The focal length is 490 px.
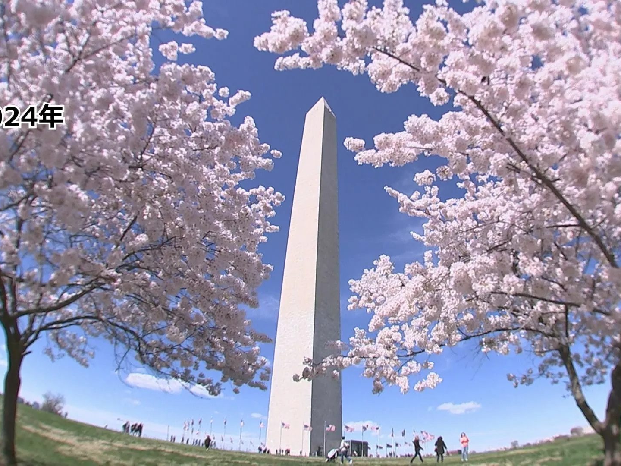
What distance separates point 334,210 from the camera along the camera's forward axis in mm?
18532

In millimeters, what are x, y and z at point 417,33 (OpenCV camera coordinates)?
(1073, -1998, 4890)

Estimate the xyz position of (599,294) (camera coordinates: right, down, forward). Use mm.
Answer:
(2921, 622, 4799)

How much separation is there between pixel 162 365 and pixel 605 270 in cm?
621

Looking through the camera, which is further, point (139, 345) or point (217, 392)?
point (217, 392)

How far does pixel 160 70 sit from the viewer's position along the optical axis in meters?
6.10

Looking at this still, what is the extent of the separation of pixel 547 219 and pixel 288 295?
12.4m

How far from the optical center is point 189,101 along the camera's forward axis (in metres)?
6.89

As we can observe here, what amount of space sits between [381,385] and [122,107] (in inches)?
240

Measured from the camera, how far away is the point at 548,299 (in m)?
5.37

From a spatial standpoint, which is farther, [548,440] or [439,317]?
[439,317]

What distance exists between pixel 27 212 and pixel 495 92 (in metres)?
4.81

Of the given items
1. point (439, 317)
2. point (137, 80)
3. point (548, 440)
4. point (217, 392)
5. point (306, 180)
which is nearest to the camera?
point (548, 440)

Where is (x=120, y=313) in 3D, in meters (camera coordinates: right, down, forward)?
(-2.54, 1.08, 6.86)

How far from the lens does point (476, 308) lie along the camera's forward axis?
22.5 feet

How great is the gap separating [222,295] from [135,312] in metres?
1.60

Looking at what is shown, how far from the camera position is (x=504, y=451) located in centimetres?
615

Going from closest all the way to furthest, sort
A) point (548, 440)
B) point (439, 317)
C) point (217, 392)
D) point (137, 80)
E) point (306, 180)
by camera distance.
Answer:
point (548, 440)
point (137, 80)
point (439, 317)
point (217, 392)
point (306, 180)

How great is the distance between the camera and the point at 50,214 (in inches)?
204

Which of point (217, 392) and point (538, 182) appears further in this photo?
point (217, 392)

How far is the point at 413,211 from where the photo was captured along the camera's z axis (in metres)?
9.45

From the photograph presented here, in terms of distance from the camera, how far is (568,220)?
18.7 feet

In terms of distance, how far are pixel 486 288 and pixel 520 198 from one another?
1199mm
